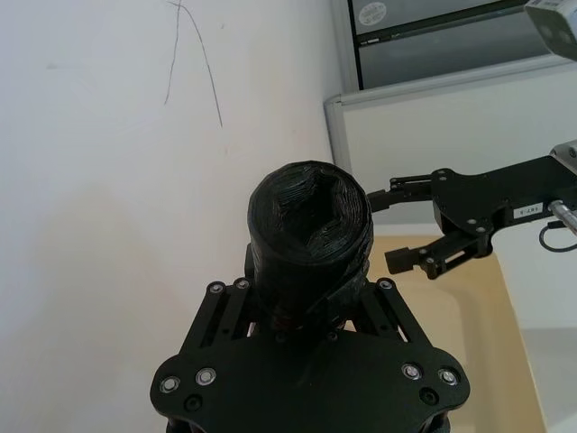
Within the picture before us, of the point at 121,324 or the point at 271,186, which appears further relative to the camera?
the point at 121,324

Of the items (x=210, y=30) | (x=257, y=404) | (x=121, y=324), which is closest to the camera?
(x=257, y=404)

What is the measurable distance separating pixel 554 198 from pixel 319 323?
0.221m

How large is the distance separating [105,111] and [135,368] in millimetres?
163

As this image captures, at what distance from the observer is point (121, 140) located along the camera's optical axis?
22.4 cm

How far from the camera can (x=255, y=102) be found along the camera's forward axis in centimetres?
42.7

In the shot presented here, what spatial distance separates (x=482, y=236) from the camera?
9.18 inches

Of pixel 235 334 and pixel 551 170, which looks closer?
pixel 235 334

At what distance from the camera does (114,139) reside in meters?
0.219

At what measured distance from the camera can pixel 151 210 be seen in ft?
0.826

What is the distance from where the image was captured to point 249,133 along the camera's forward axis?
1.348ft

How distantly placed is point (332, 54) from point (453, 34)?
44.0 cm

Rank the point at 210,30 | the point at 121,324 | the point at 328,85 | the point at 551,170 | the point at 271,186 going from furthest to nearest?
the point at 328,85, the point at 210,30, the point at 551,170, the point at 121,324, the point at 271,186

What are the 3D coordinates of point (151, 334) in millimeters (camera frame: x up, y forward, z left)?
(-81, 246, 95)

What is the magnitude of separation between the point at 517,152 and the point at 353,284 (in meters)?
0.799

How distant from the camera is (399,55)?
3.624ft

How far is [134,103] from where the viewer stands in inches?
9.23

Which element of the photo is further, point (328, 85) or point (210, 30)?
point (328, 85)

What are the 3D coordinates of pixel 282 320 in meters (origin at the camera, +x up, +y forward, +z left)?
(-0.037, 0.129, 0.002)

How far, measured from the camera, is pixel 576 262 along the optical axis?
0.768 metres

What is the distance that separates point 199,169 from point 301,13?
1.506ft

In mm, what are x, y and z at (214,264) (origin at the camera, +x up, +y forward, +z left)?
(-44, 329, 68)
